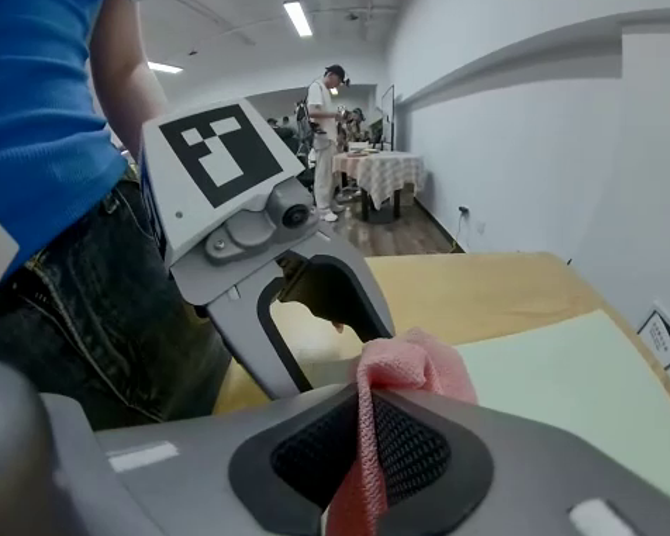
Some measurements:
Would you say the pink cloth seen at (x=404, y=366) is behind the point at (x=438, y=258), depth-wise, from the camera's view? No
Would you say the point at (x=446, y=214) is behind the point at (x=431, y=445), depth-wise, from the camera's view? Yes
Would you say the point at (x=408, y=463) is behind the point at (x=323, y=351), depth-wise, from the camera's view? No
